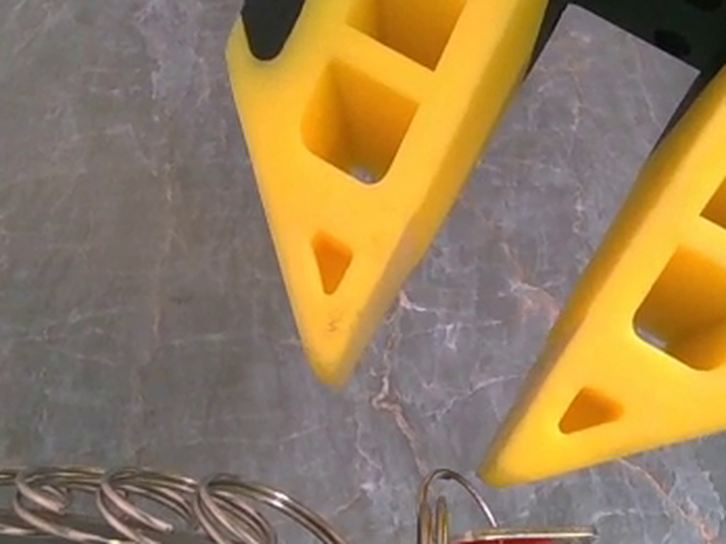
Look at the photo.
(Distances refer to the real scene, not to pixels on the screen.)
- what is distance between the spot at pixel [351, 280] and the spot at pixel [90, 30]
Answer in a sentence.
- Measured in 3D, the distance from the spot at pixel [351, 280] to the spot at pixel [90, 30] is 39.4 cm.
- Depth check: which is nearer the camera, the spot at pixel [243, 40] or the spot at pixel [90, 30]? Answer in a sentence.
- When the spot at pixel [243, 40] and the spot at pixel [90, 30] are compared by distance to the camera, the closer is the spot at pixel [243, 40].
- Along the optical axis, what's the offset from the spot at pixel [351, 280] to the spot at pixel [453, 436]? Answer in a sentence.
- Behind the spot at pixel [351, 280], at a greater camera distance, sits the spot at pixel [453, 436], by 21.4 cm.
